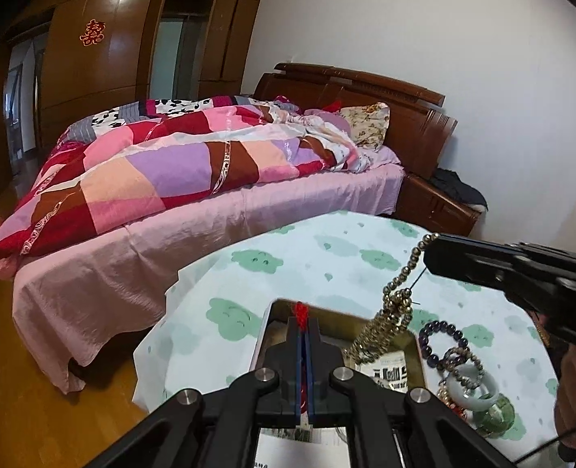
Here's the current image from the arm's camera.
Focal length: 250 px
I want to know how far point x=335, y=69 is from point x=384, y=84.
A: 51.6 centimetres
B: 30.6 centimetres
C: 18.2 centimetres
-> A: 51.6 centimetres
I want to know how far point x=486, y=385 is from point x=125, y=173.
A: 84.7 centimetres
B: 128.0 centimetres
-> A: 84.7 centimetres
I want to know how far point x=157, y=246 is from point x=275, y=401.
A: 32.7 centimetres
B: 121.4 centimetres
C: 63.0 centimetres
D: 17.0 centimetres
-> C: 63.0 centimetres
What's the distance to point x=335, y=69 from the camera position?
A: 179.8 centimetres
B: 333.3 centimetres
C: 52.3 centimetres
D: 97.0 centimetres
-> A: 179.8 centimetres
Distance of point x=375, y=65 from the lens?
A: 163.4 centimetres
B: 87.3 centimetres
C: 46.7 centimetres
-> A: 163.4 centimetres
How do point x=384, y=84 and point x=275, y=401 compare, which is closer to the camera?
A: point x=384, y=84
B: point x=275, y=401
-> B: point x=275, y=401
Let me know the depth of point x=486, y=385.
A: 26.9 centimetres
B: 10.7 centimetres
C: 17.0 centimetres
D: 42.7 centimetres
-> C: 17.0 centimetres
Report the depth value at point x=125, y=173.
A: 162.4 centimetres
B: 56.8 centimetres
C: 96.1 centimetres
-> B: 56.8 centimetres
